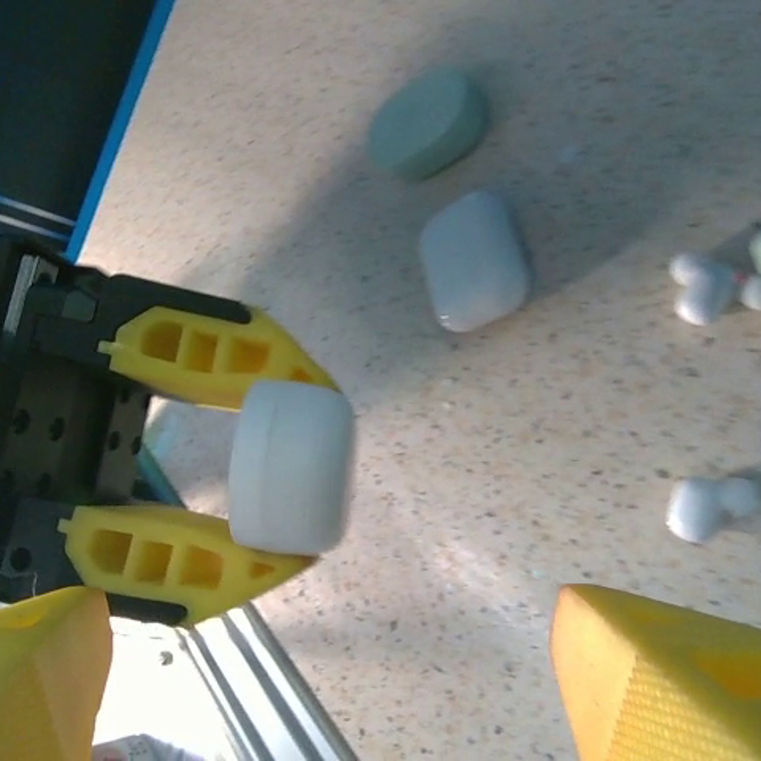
Prompt: If the hand keeps moving straight where it points, how far until the fingertips are level with the white pebble-shaped charging case at (x=292, y=468)? I need it in inches.
Response: ~2.0 inches

Prompt: pointing line of jaws within 2 inches of the teal case at (x=430, y=122)
Answer yes or no.
Response: No

Prompt: Depth reading at the teal case at (x=430, y=122)? I need it in inches.
Response: ~11.3 inches

Prompt: how far sideways is the white pebble-shaped charging case at (x=292, y=468) from the tool tip
I need it in inches.
Response: 0.3 inches to the left

